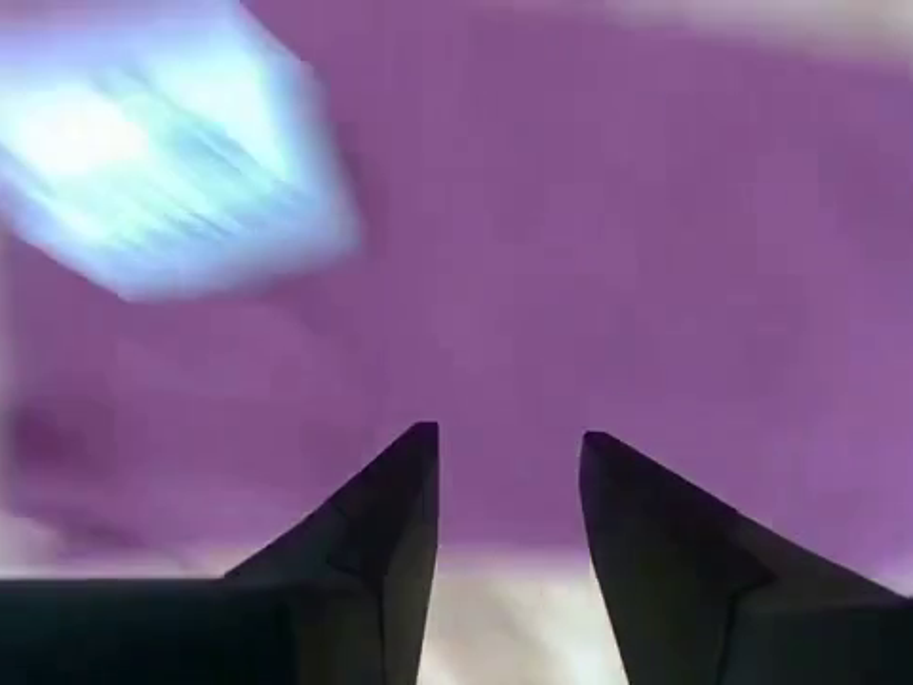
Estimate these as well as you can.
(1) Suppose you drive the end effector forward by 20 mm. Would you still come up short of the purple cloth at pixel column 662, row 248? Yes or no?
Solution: yes
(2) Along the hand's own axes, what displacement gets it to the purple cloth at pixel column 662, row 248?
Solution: right 3.5 cm, up 2.9 cm, forward 3.5 cm
